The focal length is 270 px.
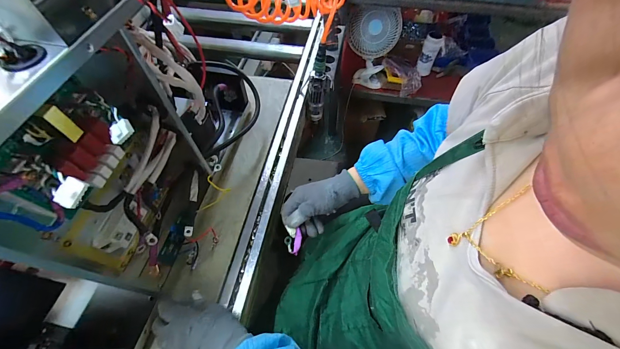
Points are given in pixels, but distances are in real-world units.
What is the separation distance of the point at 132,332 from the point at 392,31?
1171 millimetres

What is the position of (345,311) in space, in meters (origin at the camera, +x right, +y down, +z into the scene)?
(0.060, 0.233, 0.452)

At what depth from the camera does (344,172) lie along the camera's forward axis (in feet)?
1.50

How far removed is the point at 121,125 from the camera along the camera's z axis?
0.24 meters

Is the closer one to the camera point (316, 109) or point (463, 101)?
point (463, 101)

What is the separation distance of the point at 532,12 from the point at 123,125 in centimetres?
120.4

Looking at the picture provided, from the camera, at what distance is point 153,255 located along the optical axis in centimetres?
43.4

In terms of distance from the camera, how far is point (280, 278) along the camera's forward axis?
0.71 meters

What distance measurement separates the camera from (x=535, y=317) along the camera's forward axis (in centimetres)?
15.3

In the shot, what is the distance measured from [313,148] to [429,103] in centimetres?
61.0

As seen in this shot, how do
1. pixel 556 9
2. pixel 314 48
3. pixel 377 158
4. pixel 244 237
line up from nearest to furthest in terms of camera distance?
pixel 377 158
pixel 244 237
pixel 314 48
pixel 556 9

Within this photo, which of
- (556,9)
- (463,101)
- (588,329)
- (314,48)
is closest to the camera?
(588,329)

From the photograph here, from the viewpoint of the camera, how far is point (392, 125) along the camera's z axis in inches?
54.71

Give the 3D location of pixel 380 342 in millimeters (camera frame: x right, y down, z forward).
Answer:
(110, 263, 415)

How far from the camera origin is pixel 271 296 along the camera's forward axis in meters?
0.69

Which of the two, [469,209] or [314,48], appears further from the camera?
[314,48]

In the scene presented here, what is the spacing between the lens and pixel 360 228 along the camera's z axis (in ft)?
1.72

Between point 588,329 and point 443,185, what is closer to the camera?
point 588,329

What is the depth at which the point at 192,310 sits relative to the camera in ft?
1.18

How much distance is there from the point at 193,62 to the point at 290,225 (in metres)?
0.36

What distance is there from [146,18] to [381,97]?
1064 mm

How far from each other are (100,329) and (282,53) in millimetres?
739

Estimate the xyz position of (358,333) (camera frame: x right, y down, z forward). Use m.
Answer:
(0.079, 0.257, 0.427)
